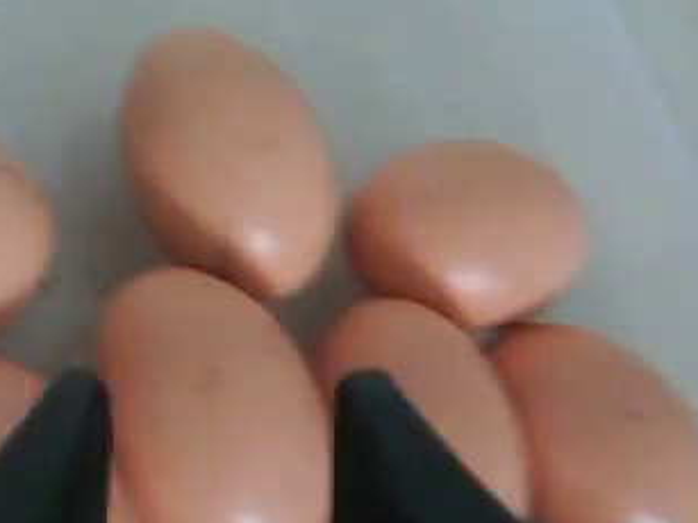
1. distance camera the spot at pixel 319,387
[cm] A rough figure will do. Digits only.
22
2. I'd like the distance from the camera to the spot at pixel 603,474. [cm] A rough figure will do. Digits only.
24
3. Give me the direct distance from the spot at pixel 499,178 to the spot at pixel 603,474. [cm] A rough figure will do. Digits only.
6
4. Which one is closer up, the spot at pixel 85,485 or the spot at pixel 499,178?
spot at pixel 85,485
